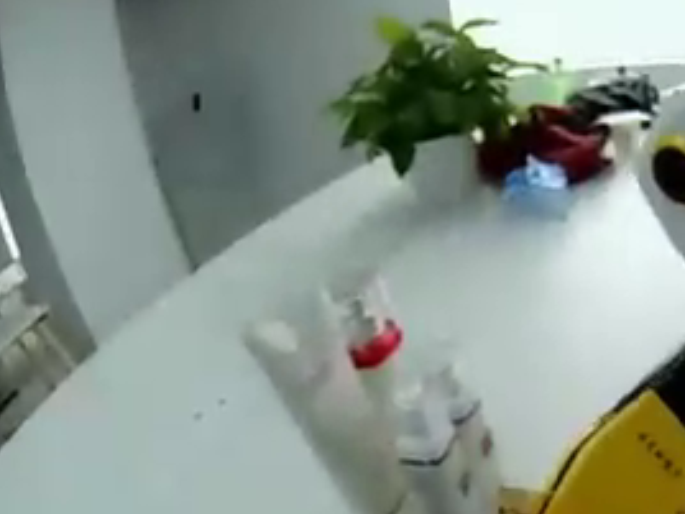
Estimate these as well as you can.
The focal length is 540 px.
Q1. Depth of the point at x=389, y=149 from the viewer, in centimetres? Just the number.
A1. 95.2

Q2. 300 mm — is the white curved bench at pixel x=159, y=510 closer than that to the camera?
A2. Nope.

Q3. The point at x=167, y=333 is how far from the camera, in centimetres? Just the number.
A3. 92.5

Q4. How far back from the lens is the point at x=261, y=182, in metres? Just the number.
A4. 3.178

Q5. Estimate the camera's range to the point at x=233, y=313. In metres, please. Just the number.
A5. 0.871

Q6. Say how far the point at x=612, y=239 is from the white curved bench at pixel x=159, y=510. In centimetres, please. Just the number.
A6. 62.5

